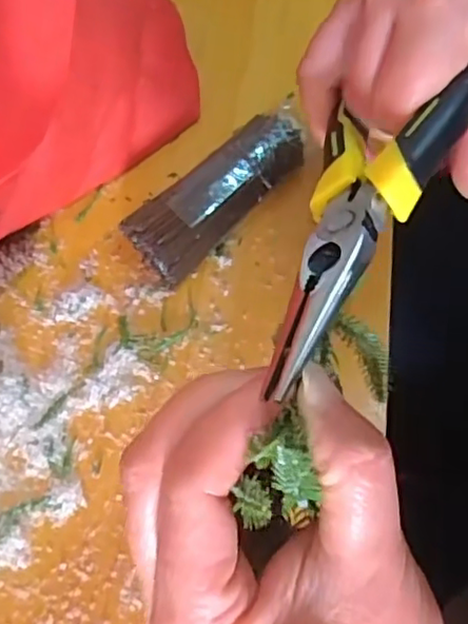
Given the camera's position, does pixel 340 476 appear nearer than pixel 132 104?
Yes

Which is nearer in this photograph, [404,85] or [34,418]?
[404,85]

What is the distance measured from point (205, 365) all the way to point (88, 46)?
6.50 inches

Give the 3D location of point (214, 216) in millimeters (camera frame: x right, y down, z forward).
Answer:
(-10, -50, 328)

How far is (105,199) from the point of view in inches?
14.02

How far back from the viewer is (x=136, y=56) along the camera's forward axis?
0.33 m

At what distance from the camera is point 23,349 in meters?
0.33

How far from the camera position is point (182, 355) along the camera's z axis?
324 millimetres

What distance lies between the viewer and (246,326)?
32.9 cm

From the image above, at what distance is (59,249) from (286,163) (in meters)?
0.13

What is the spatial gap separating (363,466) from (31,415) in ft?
0.63

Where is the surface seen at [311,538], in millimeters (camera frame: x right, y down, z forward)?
(19, 56, 181)

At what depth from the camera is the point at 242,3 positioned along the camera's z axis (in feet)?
1.88

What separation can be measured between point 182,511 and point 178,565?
1.2 centimetres

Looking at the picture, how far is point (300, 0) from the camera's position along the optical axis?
0.56m

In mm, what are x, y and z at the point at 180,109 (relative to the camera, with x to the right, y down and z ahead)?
(-30, -114, 350)

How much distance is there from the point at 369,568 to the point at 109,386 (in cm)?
17.4

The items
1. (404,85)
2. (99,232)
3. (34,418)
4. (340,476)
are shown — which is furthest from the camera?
(99,232)

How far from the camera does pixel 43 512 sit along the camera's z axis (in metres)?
0.30

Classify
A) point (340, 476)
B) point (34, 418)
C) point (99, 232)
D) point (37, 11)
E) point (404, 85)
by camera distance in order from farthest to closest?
point (99, 232) > point (34, 418) > point (37, 11) > point (404, 85) > point (340, 476)

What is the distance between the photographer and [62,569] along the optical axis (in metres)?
0.29

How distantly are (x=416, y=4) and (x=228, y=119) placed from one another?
1.661 feet

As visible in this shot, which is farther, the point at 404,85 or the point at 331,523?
the point at 404,85
